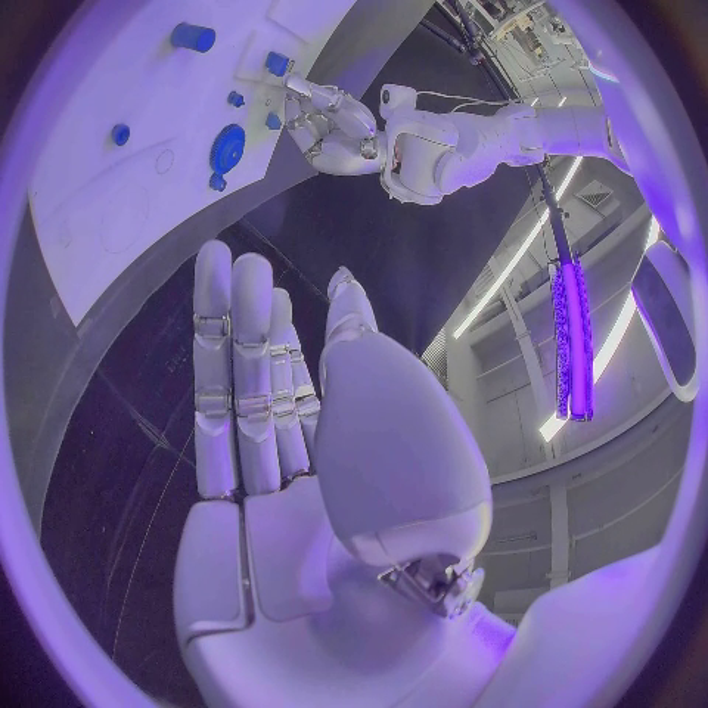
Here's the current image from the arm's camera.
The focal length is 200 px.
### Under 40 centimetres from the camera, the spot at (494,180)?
No.

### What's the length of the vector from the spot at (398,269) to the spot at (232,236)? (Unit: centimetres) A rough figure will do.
~89 centimetres.

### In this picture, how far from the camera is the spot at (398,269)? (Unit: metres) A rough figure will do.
~1.10 metres.

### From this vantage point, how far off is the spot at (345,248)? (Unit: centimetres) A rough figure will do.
~103 centimetres.

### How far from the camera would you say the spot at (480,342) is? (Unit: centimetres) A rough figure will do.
~259 centimetres.

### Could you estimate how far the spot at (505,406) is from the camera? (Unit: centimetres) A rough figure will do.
~208 centimetres.

